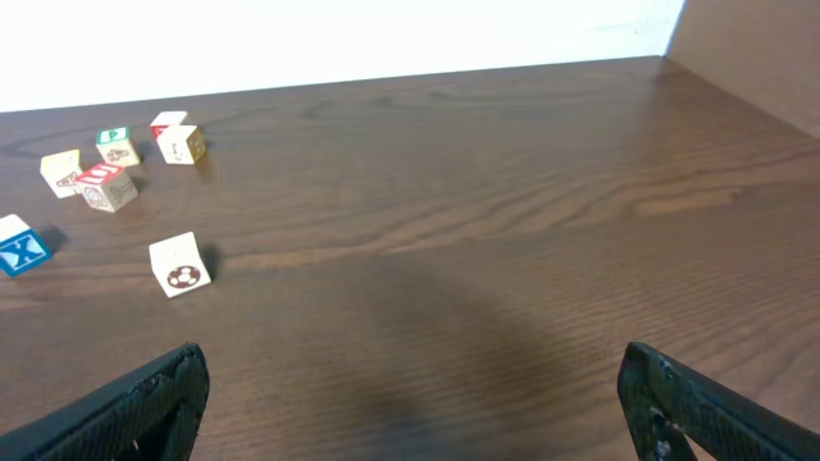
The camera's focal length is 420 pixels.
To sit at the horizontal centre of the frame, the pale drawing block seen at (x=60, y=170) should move right.
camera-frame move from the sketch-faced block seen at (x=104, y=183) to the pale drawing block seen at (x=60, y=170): 52 mm left, 14 mm up and 17 mm forward
